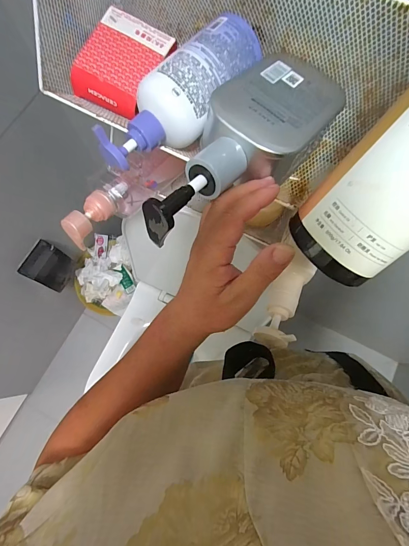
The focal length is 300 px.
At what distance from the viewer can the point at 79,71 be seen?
0.322 m

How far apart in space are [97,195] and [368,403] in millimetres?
365

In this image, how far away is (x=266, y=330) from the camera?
345mm

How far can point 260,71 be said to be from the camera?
27.2cm

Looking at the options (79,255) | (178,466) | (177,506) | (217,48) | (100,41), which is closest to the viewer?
(177,506)

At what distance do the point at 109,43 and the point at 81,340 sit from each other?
1.278 m

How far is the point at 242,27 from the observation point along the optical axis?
0.272m

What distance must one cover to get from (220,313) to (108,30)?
32.8 cm

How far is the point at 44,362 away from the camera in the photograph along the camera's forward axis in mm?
1240

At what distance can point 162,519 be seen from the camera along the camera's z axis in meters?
0.175

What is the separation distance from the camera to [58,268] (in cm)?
93.3

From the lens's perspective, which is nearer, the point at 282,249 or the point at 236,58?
the point at 282,249

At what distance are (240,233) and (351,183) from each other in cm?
8.1

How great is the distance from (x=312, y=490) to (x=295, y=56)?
36.3cm

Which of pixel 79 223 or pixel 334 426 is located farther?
pixel 79 223

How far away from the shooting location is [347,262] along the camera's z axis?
7.47 inches

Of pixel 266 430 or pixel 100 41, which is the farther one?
pixel 100 41

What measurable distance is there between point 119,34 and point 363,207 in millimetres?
322

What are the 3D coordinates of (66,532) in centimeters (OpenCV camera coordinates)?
(-8.5, 15.9, 18.4)

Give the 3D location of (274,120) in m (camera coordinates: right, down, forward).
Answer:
(0.058, -0.125, 0.247)

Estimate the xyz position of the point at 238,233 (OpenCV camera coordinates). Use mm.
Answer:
(26, -30, 227)

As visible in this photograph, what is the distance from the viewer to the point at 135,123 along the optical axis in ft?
0.866

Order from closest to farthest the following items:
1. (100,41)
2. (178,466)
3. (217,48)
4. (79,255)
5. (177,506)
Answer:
(177,506) → (178,466) → (217,48) → (100,41) → (79,255)
